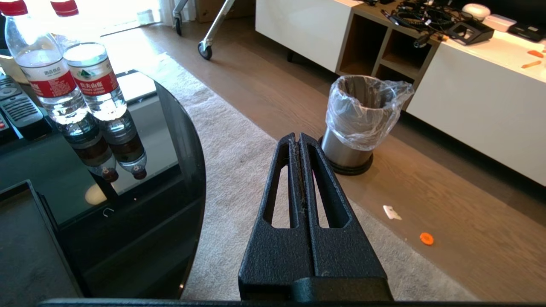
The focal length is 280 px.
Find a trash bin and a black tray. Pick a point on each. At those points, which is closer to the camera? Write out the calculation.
Trash bin: pixel (358, 119), depth ≈ 86.6 cm
Black tray: pixel (25, 247), depth ≈ 35.6 cm
Compare the depths: 35.6 < 86.6
Closer: black tray
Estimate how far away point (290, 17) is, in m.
1.405
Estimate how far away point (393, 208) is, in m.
0.986
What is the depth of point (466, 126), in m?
1.034
